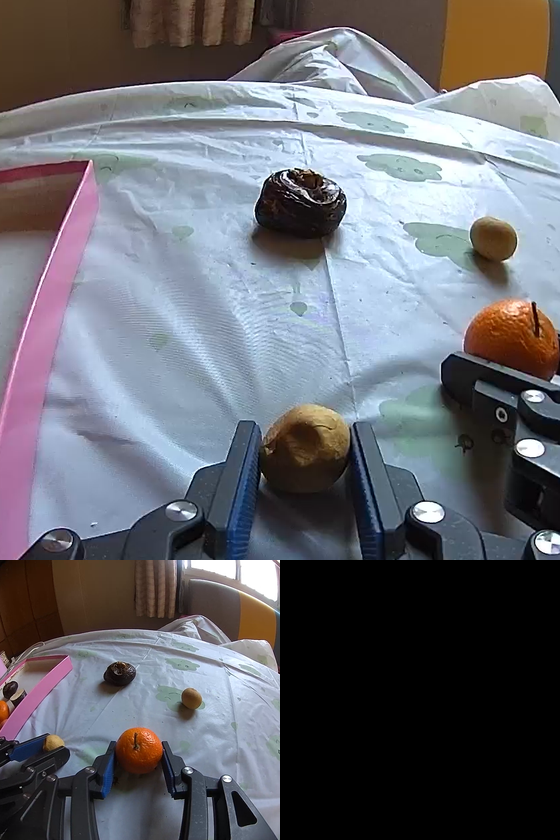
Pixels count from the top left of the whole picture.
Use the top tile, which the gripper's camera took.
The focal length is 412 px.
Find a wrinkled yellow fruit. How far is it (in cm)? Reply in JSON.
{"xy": [305, 456], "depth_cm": 10.5}
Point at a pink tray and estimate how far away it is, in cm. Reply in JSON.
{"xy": [39, 352], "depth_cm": 11.7}
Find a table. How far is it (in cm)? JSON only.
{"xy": [192, 339], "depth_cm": 15.2}
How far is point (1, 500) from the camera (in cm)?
7.4
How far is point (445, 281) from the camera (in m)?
0.198
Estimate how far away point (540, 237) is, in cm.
24.9
